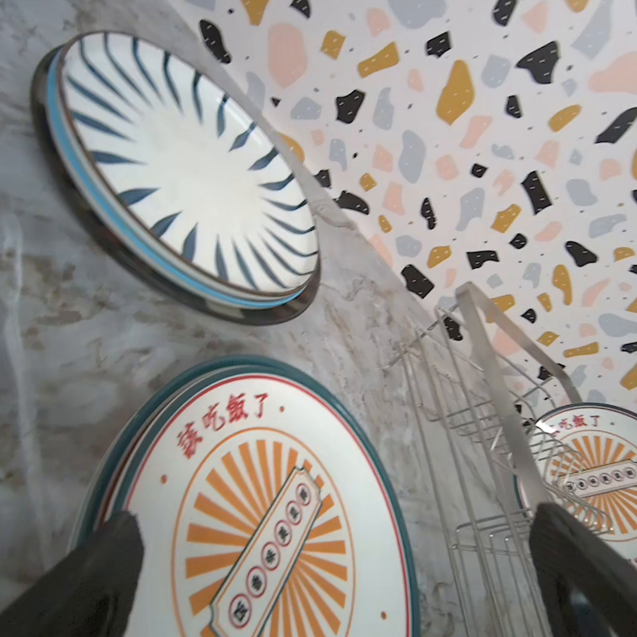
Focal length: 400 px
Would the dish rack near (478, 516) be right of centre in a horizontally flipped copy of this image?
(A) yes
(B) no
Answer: (B) no
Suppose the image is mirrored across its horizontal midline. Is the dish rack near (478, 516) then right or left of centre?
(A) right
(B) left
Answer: (A) right
